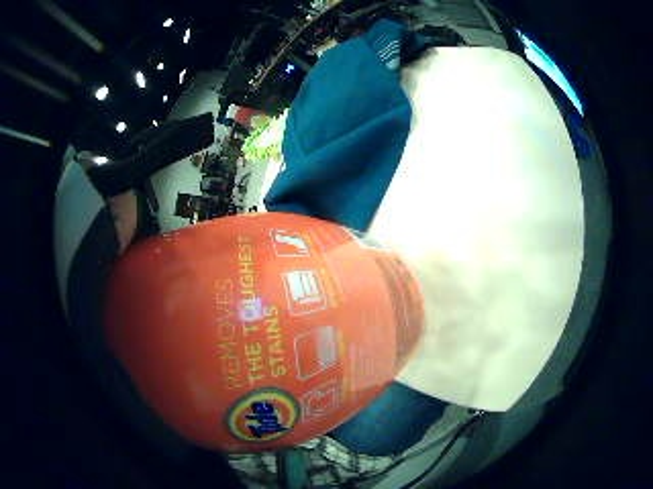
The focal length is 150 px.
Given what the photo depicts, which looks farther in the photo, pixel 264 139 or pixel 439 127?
pixel 264 139

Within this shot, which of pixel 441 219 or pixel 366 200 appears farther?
pixel 366 200

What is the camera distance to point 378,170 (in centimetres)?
15.2

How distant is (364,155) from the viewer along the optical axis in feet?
0.50

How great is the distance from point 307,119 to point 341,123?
0.06 meters

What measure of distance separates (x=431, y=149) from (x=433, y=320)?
159 millimetres

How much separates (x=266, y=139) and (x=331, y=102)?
215mm

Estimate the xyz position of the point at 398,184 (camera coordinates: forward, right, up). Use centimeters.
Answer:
(14.3, 6.8, 5.2)

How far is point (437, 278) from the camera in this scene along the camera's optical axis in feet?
0.37

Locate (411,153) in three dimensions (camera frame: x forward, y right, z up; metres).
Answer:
(0.134, 0.081, 0.083)

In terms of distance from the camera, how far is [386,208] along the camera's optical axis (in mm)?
152

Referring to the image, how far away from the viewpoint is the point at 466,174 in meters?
0.10

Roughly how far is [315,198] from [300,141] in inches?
3.99

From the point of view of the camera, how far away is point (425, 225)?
124mm

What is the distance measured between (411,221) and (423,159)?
0.205 ft

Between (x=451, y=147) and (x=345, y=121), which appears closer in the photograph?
(x=451, y=147)

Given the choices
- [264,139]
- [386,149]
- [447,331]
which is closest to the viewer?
[447,331]

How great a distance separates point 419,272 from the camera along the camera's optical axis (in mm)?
124

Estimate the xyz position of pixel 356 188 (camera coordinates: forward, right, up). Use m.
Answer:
(0.166, 0.027, 0.053)

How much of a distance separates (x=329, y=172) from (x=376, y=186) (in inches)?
2.13

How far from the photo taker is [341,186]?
170mm

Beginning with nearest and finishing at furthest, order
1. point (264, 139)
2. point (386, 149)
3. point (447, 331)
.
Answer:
1. point (447, 331)
2. point (386, 149)
3. point (264, 139)

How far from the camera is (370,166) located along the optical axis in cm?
15.5
